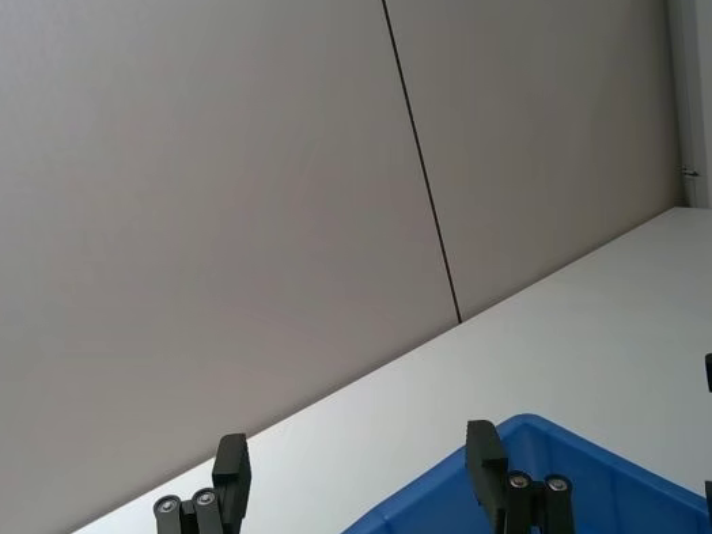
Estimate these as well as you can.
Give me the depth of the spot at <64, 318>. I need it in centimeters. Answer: It's 43.8 centimeters away.
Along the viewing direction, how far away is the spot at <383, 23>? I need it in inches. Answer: It's 21.6 inches away.
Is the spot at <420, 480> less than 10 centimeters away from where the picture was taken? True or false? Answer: false
